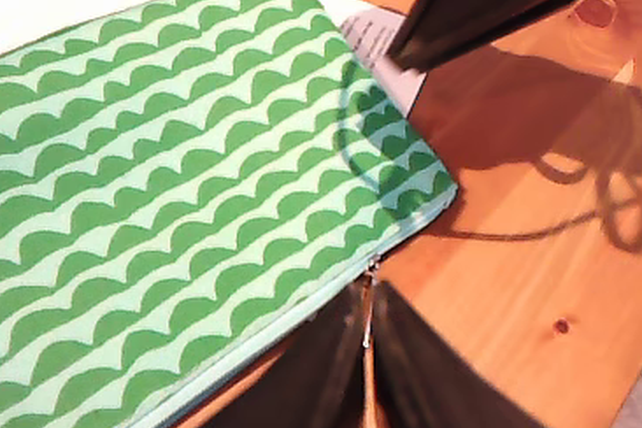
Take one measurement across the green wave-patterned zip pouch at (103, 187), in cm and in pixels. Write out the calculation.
Actual size ≈ 14.5 cm
Endpoints: (3, 55), (241, 369)
Size in pixels = sqrt((241 - 3)^2 + (369 - 55)^2) = 394 px
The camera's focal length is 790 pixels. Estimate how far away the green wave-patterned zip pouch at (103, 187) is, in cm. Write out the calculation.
Depth = focal length * actual size / size in pixels = 790 * 14.5 / 394 = 29.1 cm
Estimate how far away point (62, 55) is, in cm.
30.5
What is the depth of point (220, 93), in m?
0.330
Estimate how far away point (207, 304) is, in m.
0.284
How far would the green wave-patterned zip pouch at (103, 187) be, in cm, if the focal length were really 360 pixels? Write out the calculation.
Depth = focal length * actual size / size in pixels = 360 * 14.5 / 394 = 13.2 cm
